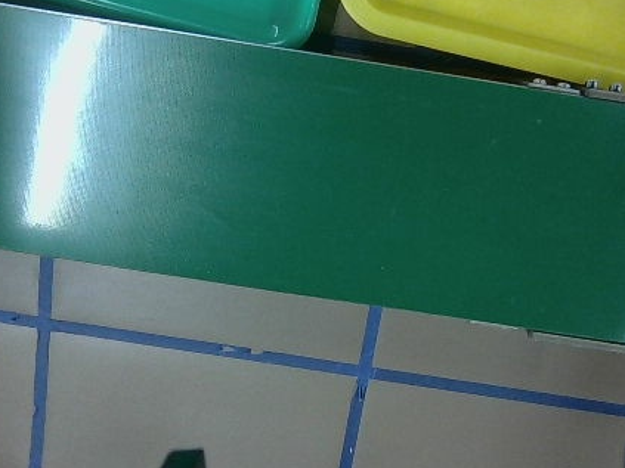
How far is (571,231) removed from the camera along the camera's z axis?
1.348ft

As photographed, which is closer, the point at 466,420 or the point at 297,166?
the point at 297,166

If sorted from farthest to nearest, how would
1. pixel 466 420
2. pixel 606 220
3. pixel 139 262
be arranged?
pixel 466 420 > pixel 139 262 > pixel 606 220

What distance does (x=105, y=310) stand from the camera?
1.740 feet

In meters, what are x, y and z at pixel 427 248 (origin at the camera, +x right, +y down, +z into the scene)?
(0.071, 0.009, 0.422)

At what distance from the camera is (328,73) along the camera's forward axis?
0.40m

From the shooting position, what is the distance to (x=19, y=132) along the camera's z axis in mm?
426

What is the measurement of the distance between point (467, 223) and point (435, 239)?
22 millimetres

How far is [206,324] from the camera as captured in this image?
52.6 cm

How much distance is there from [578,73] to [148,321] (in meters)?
0.35

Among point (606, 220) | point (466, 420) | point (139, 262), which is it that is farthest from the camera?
point (466, 420)

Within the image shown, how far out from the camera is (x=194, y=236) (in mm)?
434

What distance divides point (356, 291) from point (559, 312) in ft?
0.42

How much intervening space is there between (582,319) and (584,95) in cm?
14.0

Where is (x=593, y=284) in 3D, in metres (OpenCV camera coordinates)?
(0.174, 0.031, 0.418)

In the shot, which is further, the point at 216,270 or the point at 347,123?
the point at 216,270

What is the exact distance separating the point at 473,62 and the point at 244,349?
269mm

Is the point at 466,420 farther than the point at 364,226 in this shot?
Yes

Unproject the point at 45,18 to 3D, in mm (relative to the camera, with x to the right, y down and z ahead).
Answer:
(-155, -126, 407)

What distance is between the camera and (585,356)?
0.51 meters

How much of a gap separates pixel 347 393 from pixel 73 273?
225 millimetres

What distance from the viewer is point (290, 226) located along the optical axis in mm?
427

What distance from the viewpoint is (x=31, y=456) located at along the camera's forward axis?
570mm
